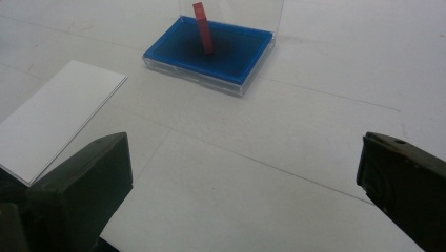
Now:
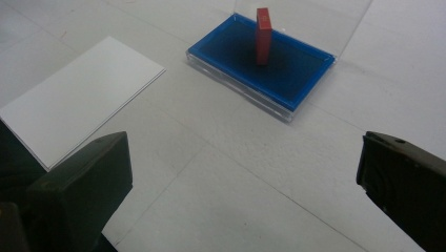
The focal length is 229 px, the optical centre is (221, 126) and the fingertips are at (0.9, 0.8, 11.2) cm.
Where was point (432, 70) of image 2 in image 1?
[358, 28]
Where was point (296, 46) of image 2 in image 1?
[237, 31]
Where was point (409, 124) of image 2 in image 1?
[346, 75]
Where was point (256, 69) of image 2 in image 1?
[205, 58]
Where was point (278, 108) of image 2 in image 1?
[229, 86]
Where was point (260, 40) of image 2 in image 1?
[201, 31]
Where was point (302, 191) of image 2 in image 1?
[260, 150]
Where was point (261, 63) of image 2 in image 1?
[208, 52]
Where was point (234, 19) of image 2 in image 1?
[181, 21]
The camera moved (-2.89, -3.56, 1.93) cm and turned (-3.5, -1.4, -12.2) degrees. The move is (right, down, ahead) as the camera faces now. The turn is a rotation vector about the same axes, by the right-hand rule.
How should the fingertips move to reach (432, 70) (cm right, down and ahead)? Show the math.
In image 1: (358, 28)
Lens distortion: small
Corrected for the turn = (358, 28) rotated by (3.5, 1.4, 12.2) degrees = (389, 43)
Parallax in x = 389 − 432 = -43 px
Pixels from centre = 389 − 221 = 168 px
Depth = (focal length × move right − pixels from centre × move ahead) / parallax = (229 × (-2.89) − 168 × 1.93) / (-43) = (-661.81 − 324.24) / (-43) = -986.05 / (-43) = 22.9 cm
Right of the camera ≈ 21.3 cm
Down from the camera ≈ -5.6 cm
Offset = (right, down, depth) − fingertips = (21.3, -5.6, 22.9) − (0.9, 0.8, 11.2) = (20.4, -6.4, 11.7) cm
Between the fingers? no
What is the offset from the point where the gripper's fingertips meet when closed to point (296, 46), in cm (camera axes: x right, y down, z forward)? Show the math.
In image 1: (237, 31)
Lens distortion: small
Corrected for the turn = (237, 31) rotated by (3.5, 1.4, 12.2) degrees = (265, 20)
Parallax in x = 265 − 296 = -31 px
Pixels from centre = 265 − 221 = 44 px
Depth = (focal length × move right − pixels from centre × move ahead) / parallax = (229 × (-2.89) − 44 × 1.93) / (-31) = (-661.81 − 84.92) / (-31) = -746.73 / (-31) = 24.1 cm
Right of the camera = (x − centre x) × depth / focal length = (296 − 221) × 24.1 / 229 = 7.9 cm
Down from the camera = (y − centre y) × depth / focal length = (46 − 126) × 24.1 / 229 = -8.4 cm
Offset = (right, down, depth) − fingertips = (7.9, -8.4, 24.1) − (0.9, 0.8, 11.2) = (7.0, -9.2, 12.9) cm
Between the fingers? no
